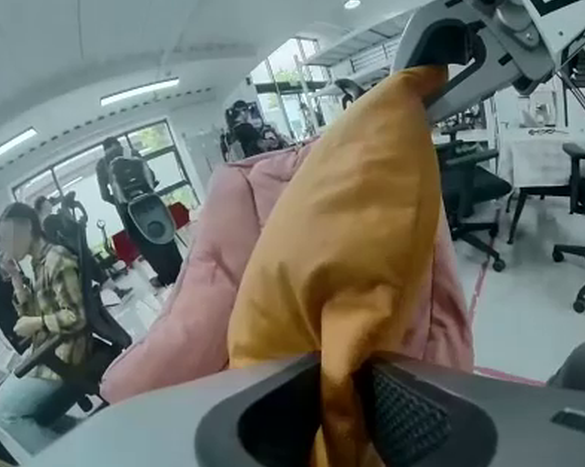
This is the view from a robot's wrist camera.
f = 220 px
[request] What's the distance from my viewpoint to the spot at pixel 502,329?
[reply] The spot at pixel 502,329 has a depth from the camera of 64.7 cm.
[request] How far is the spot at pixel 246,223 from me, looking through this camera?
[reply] The spot at pixel 246,223 has a depth from the camera of 66.4 cm.
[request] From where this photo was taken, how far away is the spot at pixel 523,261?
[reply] The distance from the camera to the spot at pixel 523,261 is 85.6 cm.
